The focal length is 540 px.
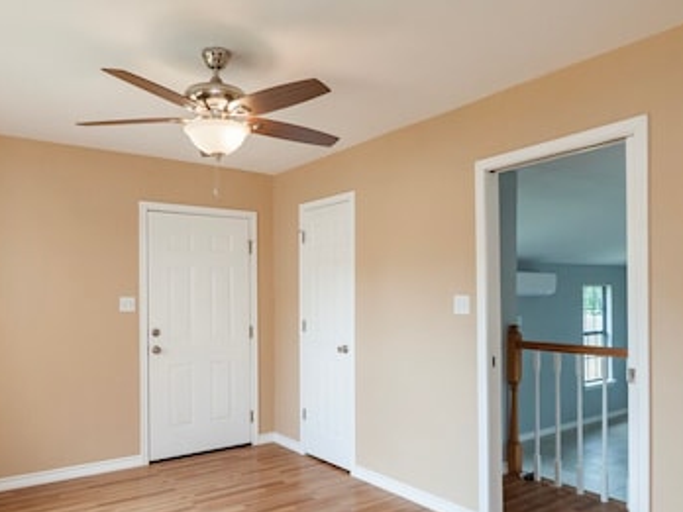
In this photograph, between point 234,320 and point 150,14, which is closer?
point 150,14

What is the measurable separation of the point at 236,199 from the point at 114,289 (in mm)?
1285

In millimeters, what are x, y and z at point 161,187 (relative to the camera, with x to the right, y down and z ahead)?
(-1456, -538, 4371)

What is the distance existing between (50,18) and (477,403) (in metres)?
2.81

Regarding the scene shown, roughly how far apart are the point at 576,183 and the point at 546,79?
1.95m

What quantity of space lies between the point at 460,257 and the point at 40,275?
9.70 feet

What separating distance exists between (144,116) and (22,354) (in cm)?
190

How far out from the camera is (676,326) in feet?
7.53

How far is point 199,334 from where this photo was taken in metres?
4.49

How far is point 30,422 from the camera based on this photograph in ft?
12.2

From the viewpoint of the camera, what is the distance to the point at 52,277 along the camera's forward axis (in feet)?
12.7

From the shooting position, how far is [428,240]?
11.3 ft

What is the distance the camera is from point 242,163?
456 cm

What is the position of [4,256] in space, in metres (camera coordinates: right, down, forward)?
(-2.36, 0.01, 3.74)

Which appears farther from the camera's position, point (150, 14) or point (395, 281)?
point (395, 281)

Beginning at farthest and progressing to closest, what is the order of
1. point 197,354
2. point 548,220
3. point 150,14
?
1. point 548,220
2. point 197,354
3. point 150,14

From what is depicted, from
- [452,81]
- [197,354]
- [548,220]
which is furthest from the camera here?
[548,220]

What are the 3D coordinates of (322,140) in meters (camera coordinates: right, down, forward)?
(-0.09, -0.55, 2.64)

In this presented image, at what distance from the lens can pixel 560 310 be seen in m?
6.95

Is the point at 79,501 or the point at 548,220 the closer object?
the point at 79,501

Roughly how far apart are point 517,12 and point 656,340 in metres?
1.51

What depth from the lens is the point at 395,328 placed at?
3655mm

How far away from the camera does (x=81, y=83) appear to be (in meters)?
2.90
